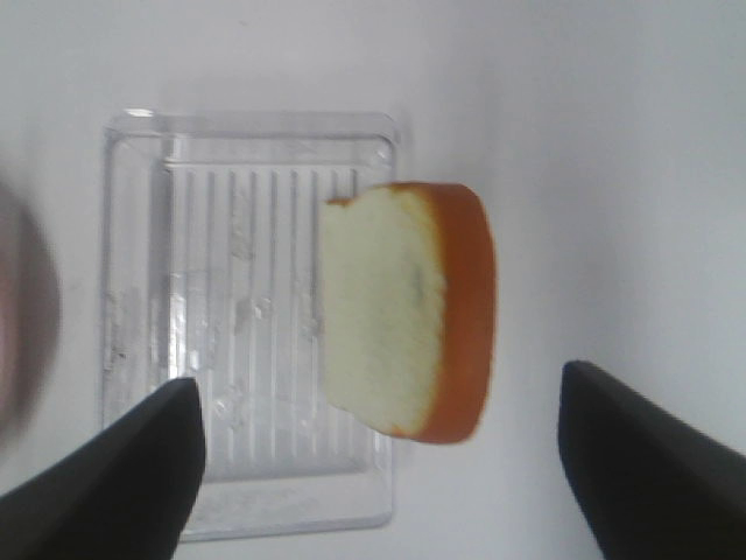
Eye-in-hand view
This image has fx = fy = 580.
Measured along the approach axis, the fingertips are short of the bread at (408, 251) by 9.9 centimeters.
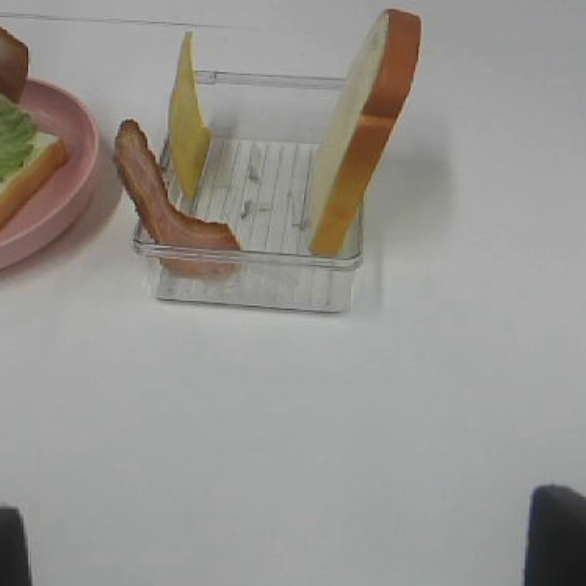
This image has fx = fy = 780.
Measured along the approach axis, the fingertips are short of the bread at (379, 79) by 33.9 centimeters.
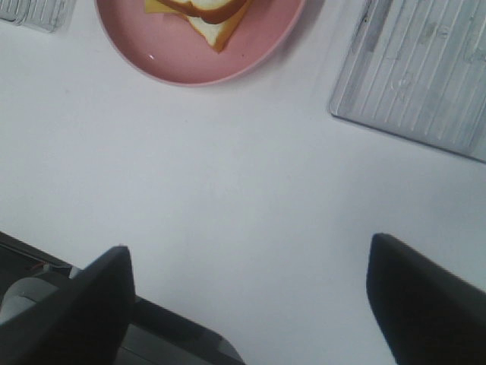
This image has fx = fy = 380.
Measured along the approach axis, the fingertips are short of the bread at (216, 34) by 25.7 centimeters.
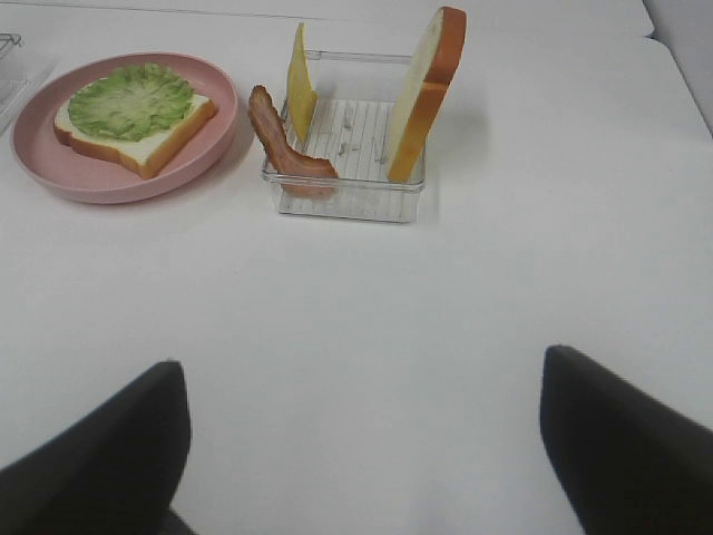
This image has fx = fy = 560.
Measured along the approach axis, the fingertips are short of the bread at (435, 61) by 33.9 centimeters.
